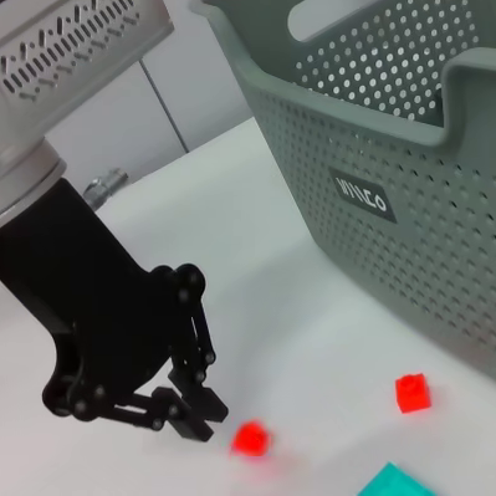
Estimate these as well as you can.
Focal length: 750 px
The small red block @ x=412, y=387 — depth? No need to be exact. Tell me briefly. Looking through the camera, the small red block @ x=412, y=387 is about 15 in away.
